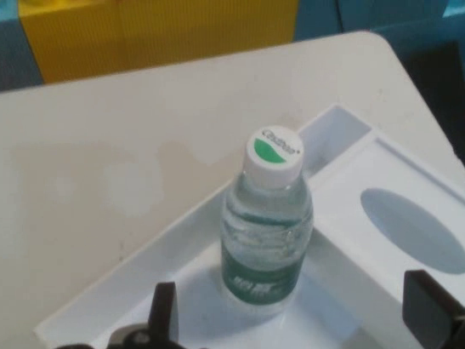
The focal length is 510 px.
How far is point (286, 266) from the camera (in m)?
0.339
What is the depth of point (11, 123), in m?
0.552
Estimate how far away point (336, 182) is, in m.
0.401
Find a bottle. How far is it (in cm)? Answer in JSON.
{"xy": [267, 216], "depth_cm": 30.7}
